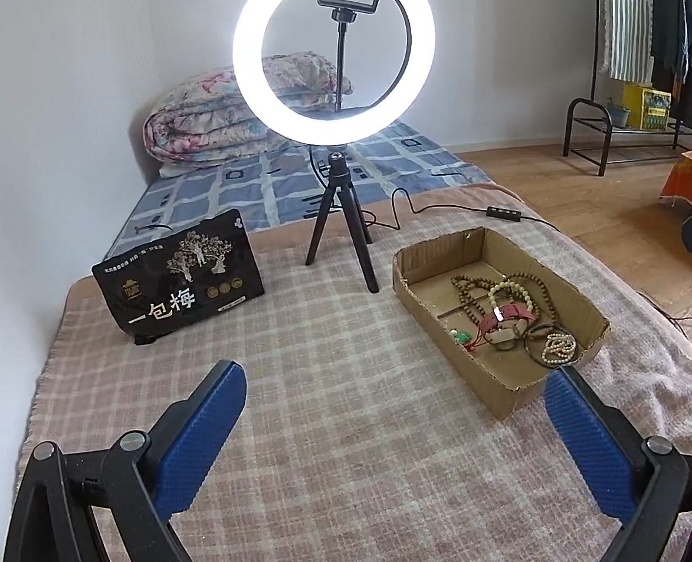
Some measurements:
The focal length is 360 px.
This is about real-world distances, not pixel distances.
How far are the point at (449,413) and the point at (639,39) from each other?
about 90.9 in

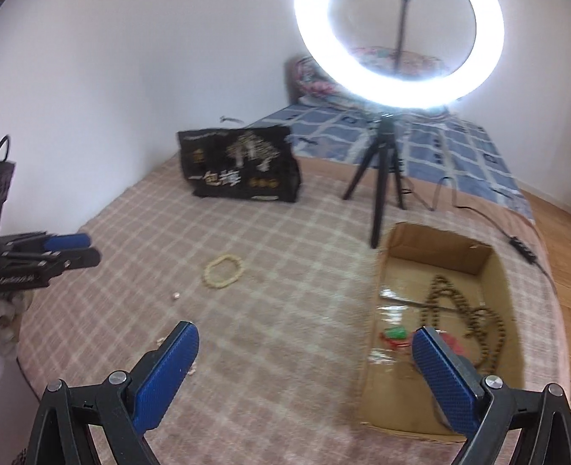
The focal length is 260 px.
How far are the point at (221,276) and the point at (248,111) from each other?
about 32.1 in

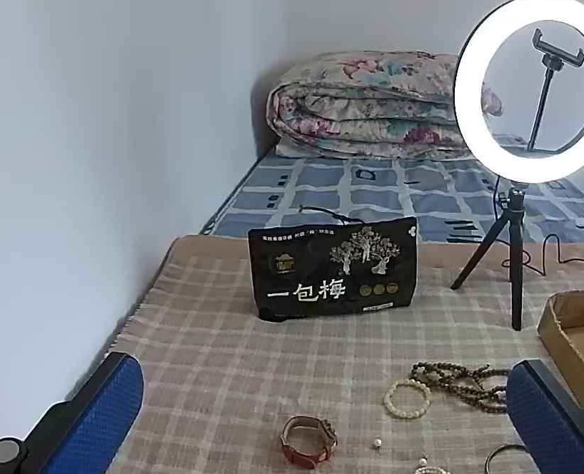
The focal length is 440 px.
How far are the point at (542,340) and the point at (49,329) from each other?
about 26.1 in

